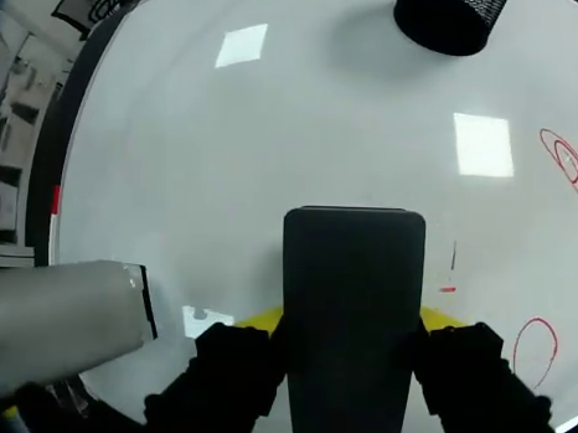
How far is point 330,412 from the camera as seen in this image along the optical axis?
84 mm

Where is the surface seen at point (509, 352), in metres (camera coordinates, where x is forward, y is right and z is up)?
(0.110, 0.141, -0.096)

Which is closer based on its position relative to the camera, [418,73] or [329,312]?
[329,312]

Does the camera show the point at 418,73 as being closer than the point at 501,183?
No

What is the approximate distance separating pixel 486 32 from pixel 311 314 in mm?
224

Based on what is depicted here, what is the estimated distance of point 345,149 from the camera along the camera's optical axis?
15.3 cm

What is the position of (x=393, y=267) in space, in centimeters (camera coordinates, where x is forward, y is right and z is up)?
(8.1, 3.4, -1.7)

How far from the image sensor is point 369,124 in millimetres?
151

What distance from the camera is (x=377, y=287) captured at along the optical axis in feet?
0.268

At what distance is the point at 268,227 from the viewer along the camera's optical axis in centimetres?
16.1

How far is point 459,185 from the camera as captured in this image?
0.434 feet

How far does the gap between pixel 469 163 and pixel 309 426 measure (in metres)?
0.170

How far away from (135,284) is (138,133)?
15.0 centimetres

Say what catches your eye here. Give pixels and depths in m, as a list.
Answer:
- small red tick (449, 289): 0.129 m

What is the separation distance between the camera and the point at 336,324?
0.084 m

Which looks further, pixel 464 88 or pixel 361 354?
pixel 464 88

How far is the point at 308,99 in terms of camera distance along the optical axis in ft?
0.535

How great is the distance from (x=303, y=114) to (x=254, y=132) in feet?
0.114
